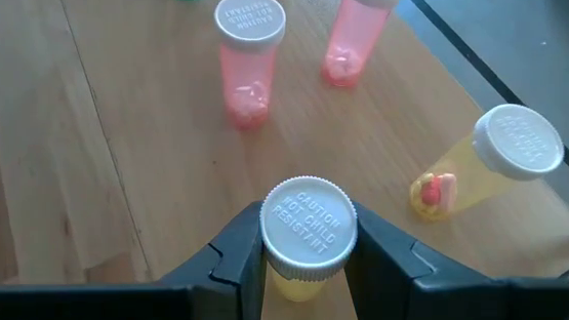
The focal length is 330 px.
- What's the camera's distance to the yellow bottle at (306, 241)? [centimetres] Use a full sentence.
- The depth of the yellow bottle at (306, 241) is 8.6 cm.
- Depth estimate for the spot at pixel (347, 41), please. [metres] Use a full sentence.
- Relative to the camera, the spot at pixel (347, 41) sits at a depth of 0.168 m.
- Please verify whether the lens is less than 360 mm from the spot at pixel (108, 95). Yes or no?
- yes
